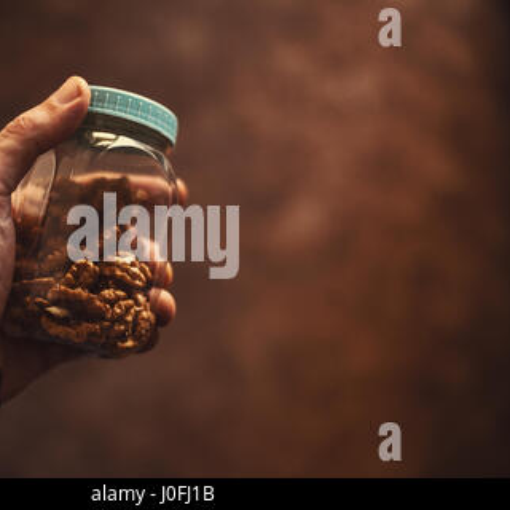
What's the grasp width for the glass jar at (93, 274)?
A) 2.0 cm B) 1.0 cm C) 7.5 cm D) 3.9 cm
C
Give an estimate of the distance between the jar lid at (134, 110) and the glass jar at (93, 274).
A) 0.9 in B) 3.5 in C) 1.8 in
B
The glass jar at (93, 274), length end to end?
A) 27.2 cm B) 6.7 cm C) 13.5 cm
C
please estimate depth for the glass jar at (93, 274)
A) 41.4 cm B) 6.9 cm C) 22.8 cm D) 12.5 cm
A
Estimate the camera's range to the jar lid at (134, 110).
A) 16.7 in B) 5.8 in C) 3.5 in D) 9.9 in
A
